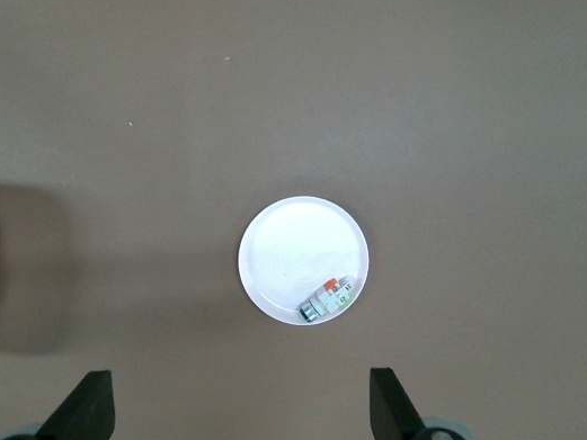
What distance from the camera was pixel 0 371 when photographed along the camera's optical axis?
637 millimetres

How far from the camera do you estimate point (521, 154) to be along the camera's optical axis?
0.635 metres

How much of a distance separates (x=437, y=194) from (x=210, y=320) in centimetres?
37.8

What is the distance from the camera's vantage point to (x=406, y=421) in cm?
11.7

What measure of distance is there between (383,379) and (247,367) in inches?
21.32

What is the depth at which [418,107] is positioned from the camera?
62.7cm

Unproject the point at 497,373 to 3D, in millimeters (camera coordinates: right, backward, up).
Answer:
(299, -654, -226)

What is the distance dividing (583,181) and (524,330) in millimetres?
229

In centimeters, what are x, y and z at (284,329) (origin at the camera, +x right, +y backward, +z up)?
(-1.4, -64.3, -16.1)

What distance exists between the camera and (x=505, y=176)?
636 millimetres

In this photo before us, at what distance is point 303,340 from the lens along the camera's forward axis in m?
0.645

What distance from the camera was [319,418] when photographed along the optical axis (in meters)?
0.652

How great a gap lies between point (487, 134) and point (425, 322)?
0.933 ft

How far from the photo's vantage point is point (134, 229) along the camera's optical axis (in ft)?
2.063

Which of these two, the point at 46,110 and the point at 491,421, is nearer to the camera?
the point at 46,110

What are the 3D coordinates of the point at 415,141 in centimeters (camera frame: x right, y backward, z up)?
(17.3, -63.0, 11.2)

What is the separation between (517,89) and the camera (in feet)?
2.063

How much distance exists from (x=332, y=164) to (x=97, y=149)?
343 millimetres

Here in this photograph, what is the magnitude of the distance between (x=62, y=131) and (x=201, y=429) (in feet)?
1.607
